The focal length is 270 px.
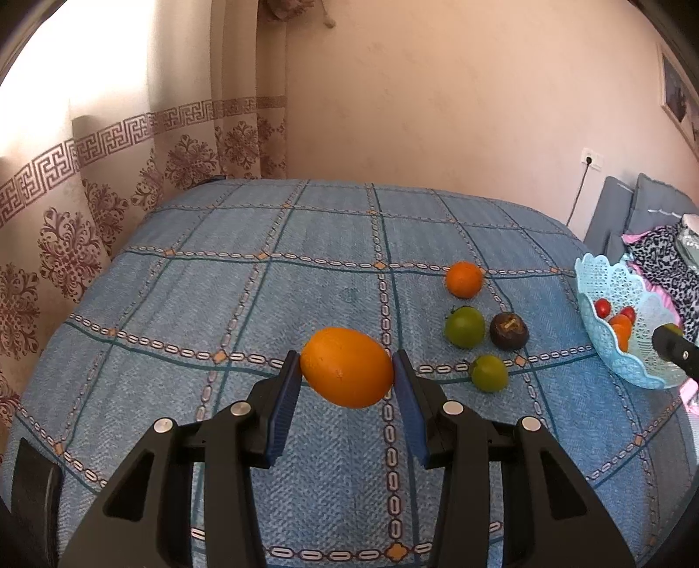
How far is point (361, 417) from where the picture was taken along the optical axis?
163 mm

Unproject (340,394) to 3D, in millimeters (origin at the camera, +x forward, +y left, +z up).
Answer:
(110, 3, -45)

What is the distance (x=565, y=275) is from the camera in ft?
0.948

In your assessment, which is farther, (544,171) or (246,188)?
(544,171)

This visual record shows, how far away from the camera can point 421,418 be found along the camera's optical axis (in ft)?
0.241

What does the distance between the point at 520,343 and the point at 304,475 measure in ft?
0.661

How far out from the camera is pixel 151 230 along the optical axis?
311mm

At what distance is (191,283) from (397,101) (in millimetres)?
1042

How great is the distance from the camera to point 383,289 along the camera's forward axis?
0.259m

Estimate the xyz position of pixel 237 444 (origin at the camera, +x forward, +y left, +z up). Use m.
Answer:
(0.060, 0.030, -0.042)

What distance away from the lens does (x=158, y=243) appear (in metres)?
0.289

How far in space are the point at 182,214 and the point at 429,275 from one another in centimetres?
36.6

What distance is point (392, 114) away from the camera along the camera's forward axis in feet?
2.987

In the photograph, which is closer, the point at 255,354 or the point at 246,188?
the point at 255,354

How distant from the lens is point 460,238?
0.345m

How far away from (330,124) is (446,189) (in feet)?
1.910

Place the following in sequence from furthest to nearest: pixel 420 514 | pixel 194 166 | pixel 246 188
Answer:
pixel 194 166 → pixel 246 188 → pixel 420 514

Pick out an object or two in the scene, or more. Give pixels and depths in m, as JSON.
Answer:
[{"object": "larger", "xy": [464, 327], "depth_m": 0.197}, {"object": "smaller", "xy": [489, 372], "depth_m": 0.169}, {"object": "blue checked bedspread", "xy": [227, 284], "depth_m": 0.244}]
